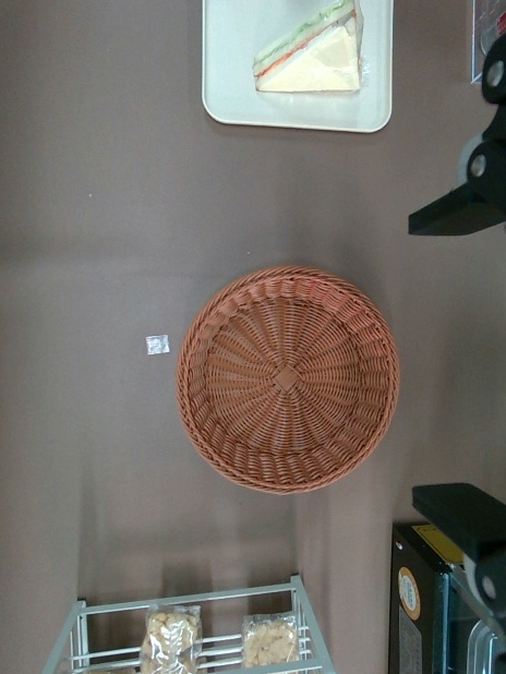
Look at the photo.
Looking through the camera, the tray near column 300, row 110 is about 57.8 cm away.
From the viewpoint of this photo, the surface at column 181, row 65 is 56.2 cm away.
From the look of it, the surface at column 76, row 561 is 59.0 cm from the camera.
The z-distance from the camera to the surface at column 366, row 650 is 64.2 cm.
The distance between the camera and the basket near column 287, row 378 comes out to 58.6 cm.
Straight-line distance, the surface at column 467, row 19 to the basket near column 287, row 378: 58.0 cm.
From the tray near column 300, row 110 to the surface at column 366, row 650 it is 80.0 cm.
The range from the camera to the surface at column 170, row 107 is 56.4 cm.
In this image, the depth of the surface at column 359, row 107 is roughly 58.6 cm.
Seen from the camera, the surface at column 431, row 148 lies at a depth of 60.3 cm.
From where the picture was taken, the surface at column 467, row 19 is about 59.7 cm away.
